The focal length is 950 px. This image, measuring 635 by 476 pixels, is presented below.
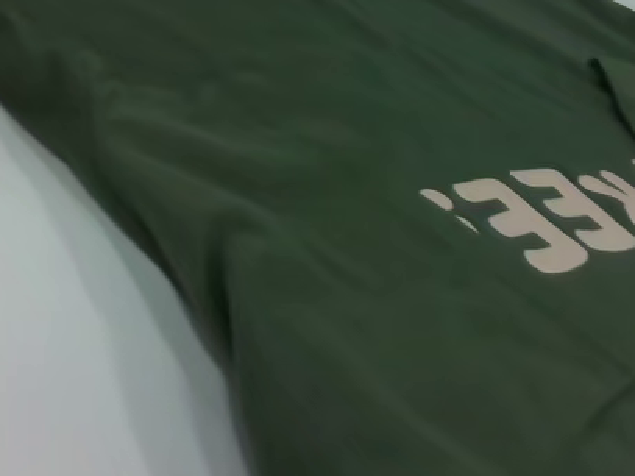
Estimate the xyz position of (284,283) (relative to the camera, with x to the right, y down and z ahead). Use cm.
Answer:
(-1.0, 1.3, 28.2)

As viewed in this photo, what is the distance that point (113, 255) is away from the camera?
10.87 inches

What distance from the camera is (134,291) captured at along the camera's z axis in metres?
0.268

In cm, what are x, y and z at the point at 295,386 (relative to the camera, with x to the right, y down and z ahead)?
(-0.6, 3.9, 25.2)

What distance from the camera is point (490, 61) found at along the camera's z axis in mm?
499

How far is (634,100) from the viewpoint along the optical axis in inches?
20.34

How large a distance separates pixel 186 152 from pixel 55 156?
0.139 ft

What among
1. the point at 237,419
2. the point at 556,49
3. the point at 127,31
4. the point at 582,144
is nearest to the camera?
the point at 237,419

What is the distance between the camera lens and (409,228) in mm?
339

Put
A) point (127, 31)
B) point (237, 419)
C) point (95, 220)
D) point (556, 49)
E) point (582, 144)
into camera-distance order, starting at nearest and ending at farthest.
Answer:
point (237, 419)
point (95, 220)
point (127, 31)
point (582, 144)
point (556, 49)

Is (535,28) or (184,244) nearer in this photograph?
(184,244)

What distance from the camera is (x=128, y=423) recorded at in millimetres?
232

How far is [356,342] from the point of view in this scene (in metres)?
0.274

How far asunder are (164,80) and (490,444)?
18.2 centimetres

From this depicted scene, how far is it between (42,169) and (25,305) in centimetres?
6.3

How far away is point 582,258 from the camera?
37.1 centimetres

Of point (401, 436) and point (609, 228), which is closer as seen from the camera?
point (401, 436)

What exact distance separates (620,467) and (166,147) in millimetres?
168

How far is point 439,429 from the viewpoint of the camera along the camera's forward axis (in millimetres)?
258

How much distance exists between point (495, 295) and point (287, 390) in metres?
0.103

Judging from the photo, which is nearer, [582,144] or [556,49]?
[582,144]

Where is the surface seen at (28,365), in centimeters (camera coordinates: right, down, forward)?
(-7.1, 3.1, 23.2)

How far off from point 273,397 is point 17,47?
0.159 m
